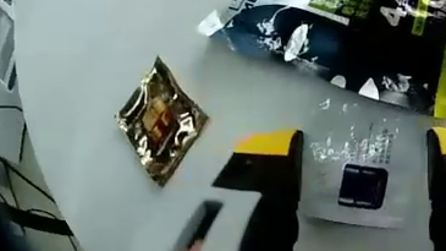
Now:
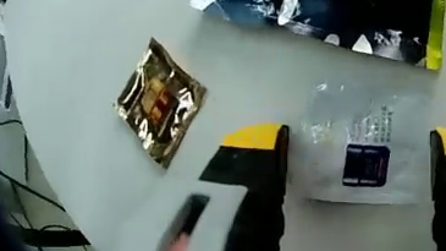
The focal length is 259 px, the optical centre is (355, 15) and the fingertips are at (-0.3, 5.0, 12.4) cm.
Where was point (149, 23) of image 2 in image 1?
[156, 42]
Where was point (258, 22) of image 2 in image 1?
[264, 55]
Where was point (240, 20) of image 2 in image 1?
[246, 51]
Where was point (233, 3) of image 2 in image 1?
[241, 32]
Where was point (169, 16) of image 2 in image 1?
[175, 38]
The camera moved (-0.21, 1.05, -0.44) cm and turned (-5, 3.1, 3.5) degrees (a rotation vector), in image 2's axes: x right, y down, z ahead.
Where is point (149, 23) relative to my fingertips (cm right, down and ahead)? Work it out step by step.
Same point in image 1: (156, 42)
Lens distortion: too large to triangulate
Depth: about 14.9 cm
Right of the camera: about -15.5 cm
Down from the camera: about 0.6 cm
Offset = (right, down, depth) - fingertips = (-15.5, 0.6, 14.9) - (-0.3, 5.0, 12.4) = (-15.2, -4.4, 2.5) cm
Would closing now pinch that exact spot? no
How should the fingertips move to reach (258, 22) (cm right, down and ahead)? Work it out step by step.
Same point in image 1: (264, 55)
Lens distortion: too large to triangulate
Depth: about 14.5 cm
Right of the camera: about -5.7 cm
Down from the camera: about 0.4 cm
Offset = (right, down, depth) - fingertips = (-5.7, 0.4, 14.5) - (-0.3, 5.0, 12.4) = (-5.4, -4.6, 2.1) cm
Would closing now pinch that exact spot? no
